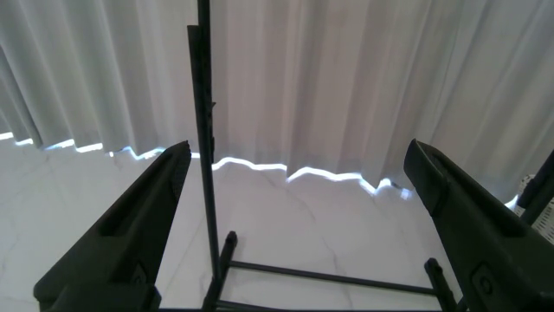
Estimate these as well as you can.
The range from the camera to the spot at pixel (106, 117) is 1392 millimeters.
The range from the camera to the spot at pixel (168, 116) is 1398 millimeters.
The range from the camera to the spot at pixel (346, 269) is 973 millimeters.
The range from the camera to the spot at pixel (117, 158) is 1425 millimeters.
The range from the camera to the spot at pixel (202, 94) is 462 millimeters.
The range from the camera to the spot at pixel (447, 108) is 1167 millimeters.
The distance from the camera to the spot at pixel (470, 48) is 1044 millimeters.
